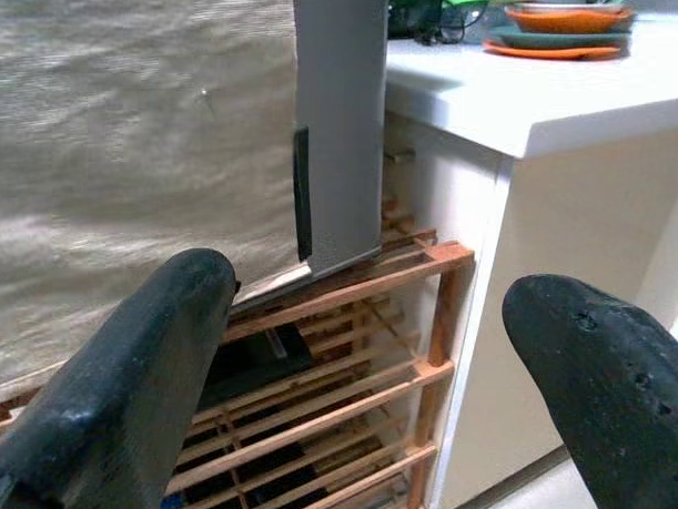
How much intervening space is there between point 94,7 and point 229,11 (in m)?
0.076

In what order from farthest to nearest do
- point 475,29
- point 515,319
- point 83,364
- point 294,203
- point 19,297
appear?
1. point 475,29
2. point 294,203
3. point 19,297
4. point 515,319
5. point 83,364

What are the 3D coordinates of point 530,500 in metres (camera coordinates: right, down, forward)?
(0.378, 0.485, 0.886)

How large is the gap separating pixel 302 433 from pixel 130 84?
0.403m

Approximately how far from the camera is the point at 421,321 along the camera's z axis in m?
0.616

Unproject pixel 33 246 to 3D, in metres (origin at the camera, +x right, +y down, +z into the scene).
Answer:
(-0.190, -0.005, 0.274)

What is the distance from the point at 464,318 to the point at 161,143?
40.7 centimetres

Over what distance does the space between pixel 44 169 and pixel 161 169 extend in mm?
66

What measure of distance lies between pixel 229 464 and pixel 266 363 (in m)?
0.124

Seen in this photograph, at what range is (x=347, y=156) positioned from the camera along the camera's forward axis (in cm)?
38.7

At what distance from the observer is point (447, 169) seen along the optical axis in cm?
50.3

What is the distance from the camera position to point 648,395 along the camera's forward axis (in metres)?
0.062

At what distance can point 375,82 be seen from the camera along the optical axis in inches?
14.65

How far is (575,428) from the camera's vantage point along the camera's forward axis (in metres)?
0.080

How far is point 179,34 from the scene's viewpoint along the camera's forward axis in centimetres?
26.5

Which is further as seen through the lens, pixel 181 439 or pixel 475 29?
pixel 475 29

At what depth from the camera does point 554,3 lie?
74.2 centimetres

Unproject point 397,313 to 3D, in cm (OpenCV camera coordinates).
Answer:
(8.6, 8.6, 66.0)

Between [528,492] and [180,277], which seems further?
[528,492]

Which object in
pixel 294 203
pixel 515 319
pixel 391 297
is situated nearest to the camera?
pixel 515 319

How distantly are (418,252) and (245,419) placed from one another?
30.5cm

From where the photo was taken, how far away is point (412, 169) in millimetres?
555

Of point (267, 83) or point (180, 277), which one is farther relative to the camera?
point (267, 83)
